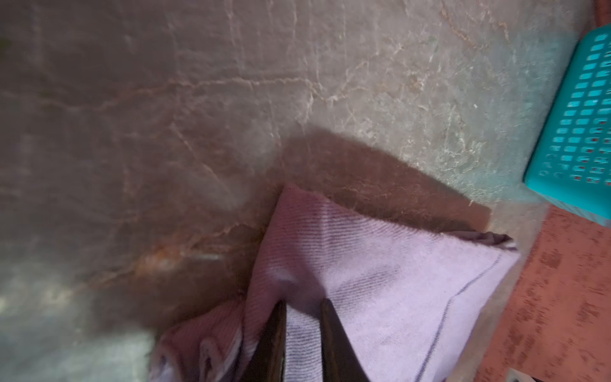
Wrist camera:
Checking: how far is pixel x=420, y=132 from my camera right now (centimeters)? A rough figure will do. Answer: about 15 cm
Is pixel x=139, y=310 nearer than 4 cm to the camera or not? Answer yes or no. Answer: no
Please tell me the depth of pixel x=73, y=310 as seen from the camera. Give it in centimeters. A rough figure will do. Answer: about 7 cm
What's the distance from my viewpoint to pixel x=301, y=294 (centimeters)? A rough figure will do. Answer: about 10 cm
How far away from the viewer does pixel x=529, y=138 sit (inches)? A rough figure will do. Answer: about 11 in
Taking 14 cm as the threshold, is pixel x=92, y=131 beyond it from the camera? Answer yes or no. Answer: no
